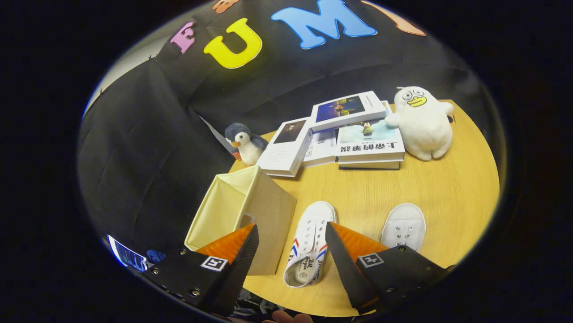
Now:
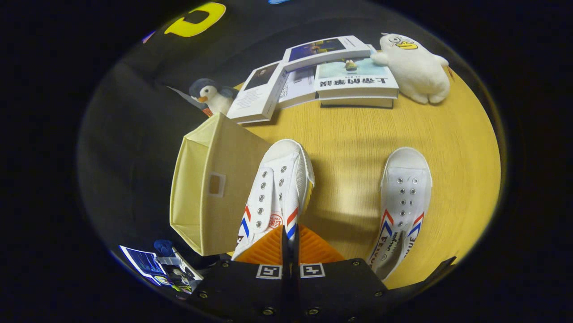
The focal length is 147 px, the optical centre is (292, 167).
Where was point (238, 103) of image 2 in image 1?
[267, 156]
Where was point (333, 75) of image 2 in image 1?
[352, 140]
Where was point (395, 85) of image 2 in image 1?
[402, 149]
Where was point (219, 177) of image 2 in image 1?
[250, 217]
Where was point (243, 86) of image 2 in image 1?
[273, 139]
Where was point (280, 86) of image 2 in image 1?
[306, 145]
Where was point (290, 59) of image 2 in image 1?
[317, 119]
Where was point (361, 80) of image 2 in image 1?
[375, 146]
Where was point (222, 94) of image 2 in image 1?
[253, 143]
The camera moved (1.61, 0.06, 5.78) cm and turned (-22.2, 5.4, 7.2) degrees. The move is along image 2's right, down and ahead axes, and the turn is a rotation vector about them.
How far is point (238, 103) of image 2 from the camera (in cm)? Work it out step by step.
Match in image 1: (267, 156)
Lens distortion: too large to triangulate
Estimated depth ≈ 38.4 cm
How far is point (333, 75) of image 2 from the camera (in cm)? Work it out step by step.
Match in image 1: (352, 140)
Lens distortion: too large to triangulate
Estimated depth ≈ 24.1 cm
